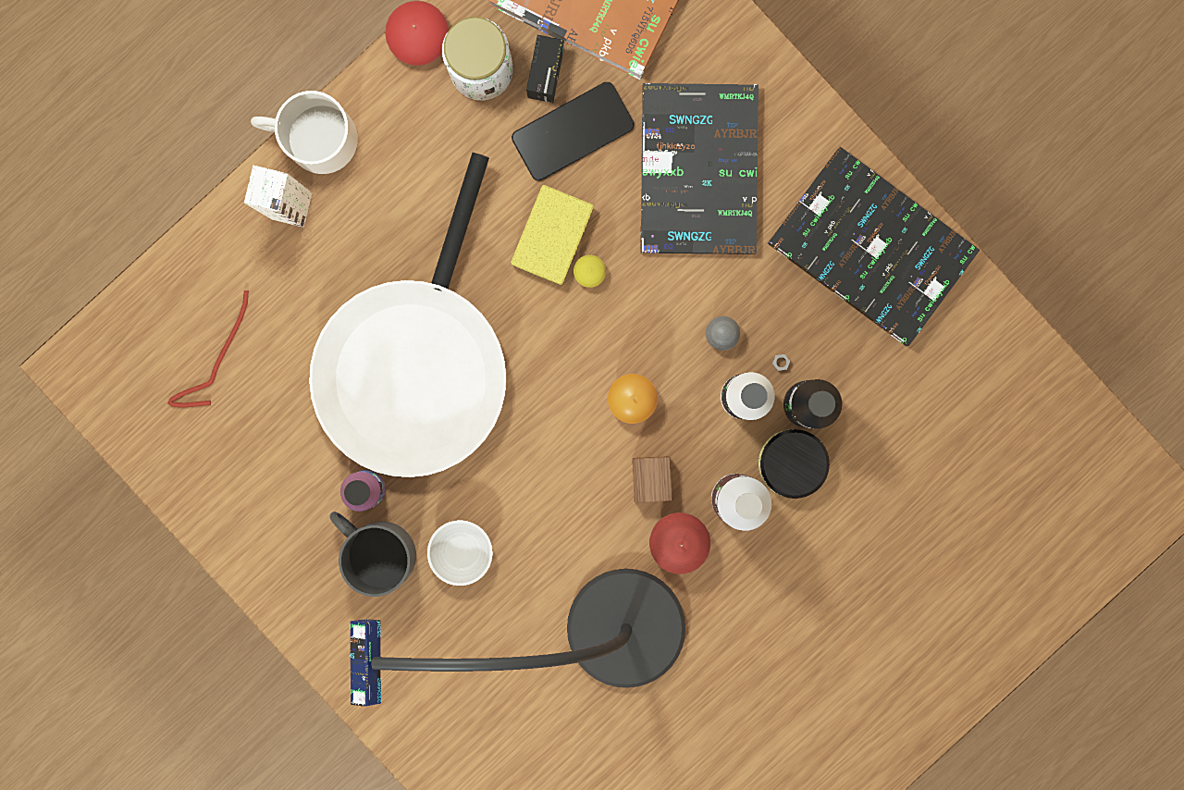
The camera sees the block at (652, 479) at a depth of 2.45 metres.
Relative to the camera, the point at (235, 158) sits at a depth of 3.14 metres.
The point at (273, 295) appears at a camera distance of 2.49 metres.
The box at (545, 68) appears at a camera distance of 2.43 metres.
